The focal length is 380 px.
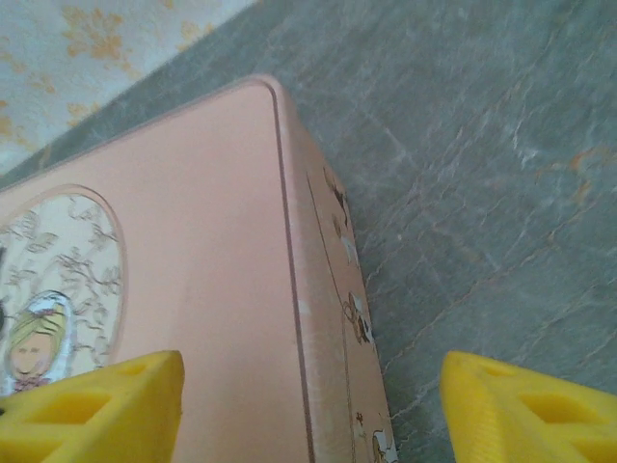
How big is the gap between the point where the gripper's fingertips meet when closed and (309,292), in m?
0.022

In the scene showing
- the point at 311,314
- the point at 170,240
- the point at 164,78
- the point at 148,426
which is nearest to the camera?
the point at 148,426

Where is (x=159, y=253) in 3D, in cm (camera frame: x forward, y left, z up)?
(13.3, 5.4, -0.9)

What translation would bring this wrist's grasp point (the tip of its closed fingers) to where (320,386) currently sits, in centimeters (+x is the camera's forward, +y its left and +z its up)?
(0.4, -0.2, -0.6)

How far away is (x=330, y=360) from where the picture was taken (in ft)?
0.352

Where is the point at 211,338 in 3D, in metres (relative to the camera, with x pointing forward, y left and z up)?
(0.112, 0.030, -0.033)

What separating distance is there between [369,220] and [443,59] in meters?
0.109

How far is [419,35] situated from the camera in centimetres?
23.6

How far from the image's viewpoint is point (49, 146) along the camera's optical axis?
1.189 ft

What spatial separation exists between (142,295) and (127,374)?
0.055 metres

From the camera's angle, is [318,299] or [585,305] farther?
[585,305]

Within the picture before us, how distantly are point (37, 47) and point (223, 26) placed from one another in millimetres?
165

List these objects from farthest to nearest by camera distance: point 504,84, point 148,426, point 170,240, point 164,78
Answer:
point 164,78 > point 504,84 > point 170,240 > point 148,426

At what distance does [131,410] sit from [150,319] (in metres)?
0.058

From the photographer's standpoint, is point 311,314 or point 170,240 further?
point 170,240

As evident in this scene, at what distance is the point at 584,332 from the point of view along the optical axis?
0.482ft

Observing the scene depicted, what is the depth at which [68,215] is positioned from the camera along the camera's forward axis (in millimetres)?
161

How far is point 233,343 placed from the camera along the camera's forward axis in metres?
0.108

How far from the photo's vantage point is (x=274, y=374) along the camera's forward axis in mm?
100

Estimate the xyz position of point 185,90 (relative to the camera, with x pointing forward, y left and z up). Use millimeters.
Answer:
(310, 105, 114)

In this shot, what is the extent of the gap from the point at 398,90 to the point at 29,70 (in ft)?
1.102

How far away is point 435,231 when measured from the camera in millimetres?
185

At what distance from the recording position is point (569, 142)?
0.176 meters

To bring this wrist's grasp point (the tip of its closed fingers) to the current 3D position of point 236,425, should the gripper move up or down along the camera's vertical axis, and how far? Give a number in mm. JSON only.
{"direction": "down", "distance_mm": 17}

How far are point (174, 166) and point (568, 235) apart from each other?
16.8cm

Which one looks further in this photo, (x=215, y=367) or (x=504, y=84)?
(x=504, y=84)

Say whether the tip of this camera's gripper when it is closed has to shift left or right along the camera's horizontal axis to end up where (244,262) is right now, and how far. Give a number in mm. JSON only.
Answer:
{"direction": "left", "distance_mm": 22}
